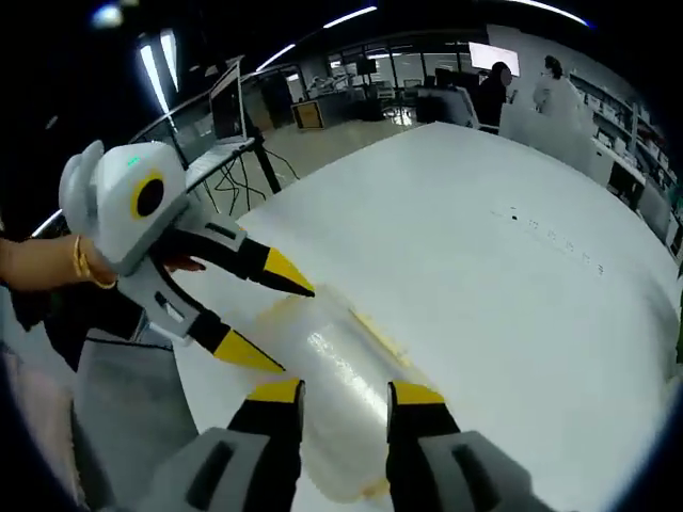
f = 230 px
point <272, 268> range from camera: 16.2 cm
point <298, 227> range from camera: 41.5 cm
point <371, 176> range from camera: 49.2 cm
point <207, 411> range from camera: 21.1 cm
